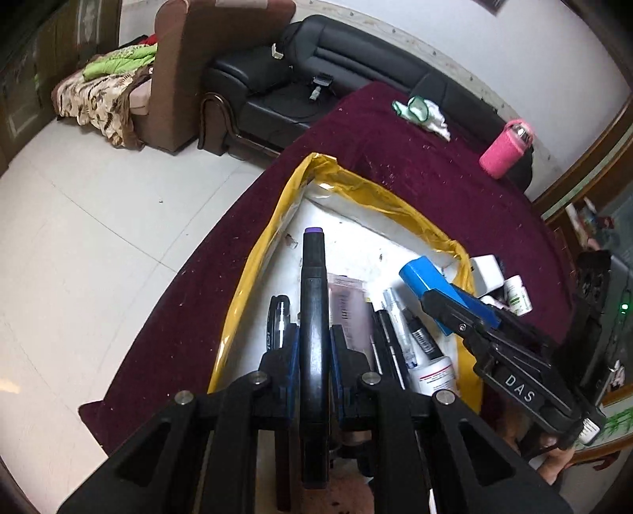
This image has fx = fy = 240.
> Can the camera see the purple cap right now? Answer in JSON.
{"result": true}
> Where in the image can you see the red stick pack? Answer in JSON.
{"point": null}
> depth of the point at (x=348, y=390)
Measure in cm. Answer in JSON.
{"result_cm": 7.6}
